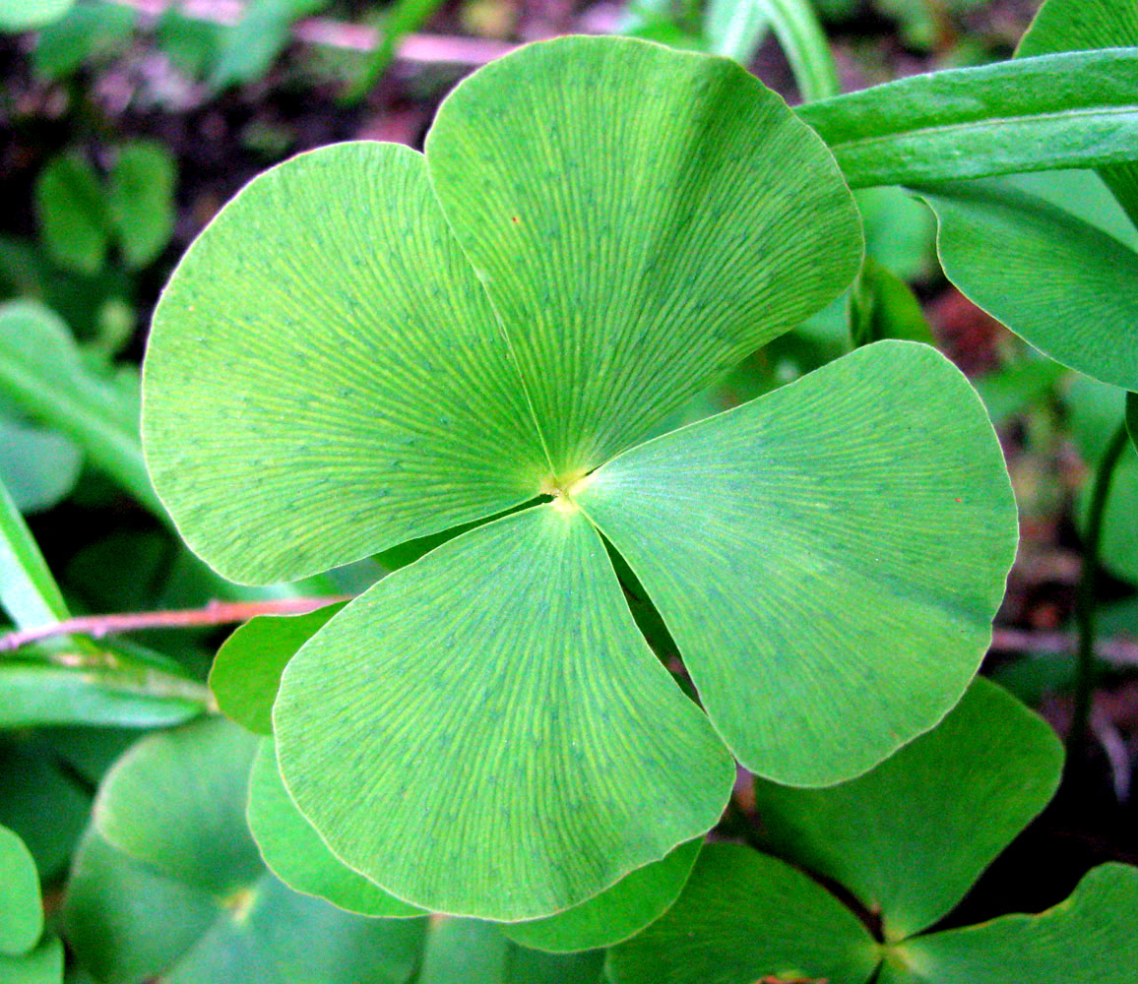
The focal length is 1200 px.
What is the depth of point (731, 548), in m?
0.050
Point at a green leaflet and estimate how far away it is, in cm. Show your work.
Position in the image: (509, 736)
Opposite edges: (280, 695), (727, 764)
Apparent size = √((727 - 280)² + (764 - 695)²) = 452 px
Actual size ≈ 1.8 cm
Distance from the camera = focal length · actual size / apparent size = 1200 · 1.8 / 452 = 4.8 cm
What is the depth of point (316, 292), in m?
0.049
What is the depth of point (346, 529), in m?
0.051
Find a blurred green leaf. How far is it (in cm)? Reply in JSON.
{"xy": [261, 664], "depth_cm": 5.5}
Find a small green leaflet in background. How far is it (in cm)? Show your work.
Position in the image: (921, 810)
Opposite edges: (808, 869), (1058, 742)
Apparent size = √((1058 - 808)² + (869 - 742)²) = 280 px
Actual size ≈ 1.4 cm
Distance from the camera = focal length · actual size / apparent size = 1200 · 1.4 / 280 = 6.0 cm
